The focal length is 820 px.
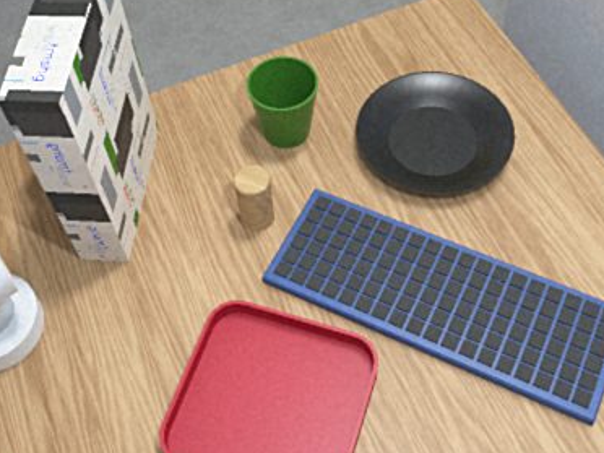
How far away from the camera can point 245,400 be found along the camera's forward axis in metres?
0.82

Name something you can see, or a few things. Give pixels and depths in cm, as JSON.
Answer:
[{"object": "keyboard", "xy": [452, 304], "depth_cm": 85.3}, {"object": "plate", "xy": [435, 132], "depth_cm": 99.0}, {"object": "cup", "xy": [283, 91], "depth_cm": 99.3}, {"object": "tray", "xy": [271, 406], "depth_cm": 81.6}]

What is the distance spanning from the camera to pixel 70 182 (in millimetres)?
788

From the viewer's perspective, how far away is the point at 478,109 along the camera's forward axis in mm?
996

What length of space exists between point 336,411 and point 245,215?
0.24 m

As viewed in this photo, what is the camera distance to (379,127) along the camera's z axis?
0.99m

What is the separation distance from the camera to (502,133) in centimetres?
96.7

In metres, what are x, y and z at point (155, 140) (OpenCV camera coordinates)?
(-0.180, -0.105, 0.999)

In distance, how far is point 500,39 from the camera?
107.1cm

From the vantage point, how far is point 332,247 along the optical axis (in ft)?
2.95

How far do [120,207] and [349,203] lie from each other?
25.3cm

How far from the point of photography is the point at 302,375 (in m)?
0.83

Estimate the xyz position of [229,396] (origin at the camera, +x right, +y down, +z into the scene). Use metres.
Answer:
(-0.072, 0.170, 0.823)
